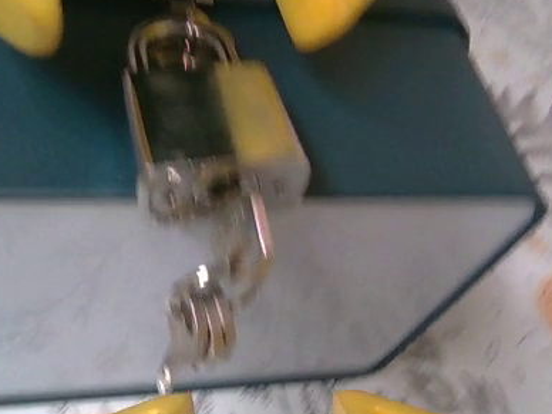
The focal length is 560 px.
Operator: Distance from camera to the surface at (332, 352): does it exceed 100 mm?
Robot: yes
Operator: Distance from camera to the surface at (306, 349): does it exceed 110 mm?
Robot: yes
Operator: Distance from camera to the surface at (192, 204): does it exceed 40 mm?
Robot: yes
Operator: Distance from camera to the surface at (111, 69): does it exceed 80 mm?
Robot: yes
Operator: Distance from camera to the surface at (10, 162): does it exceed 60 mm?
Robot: yes
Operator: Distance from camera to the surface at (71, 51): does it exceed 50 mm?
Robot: yes
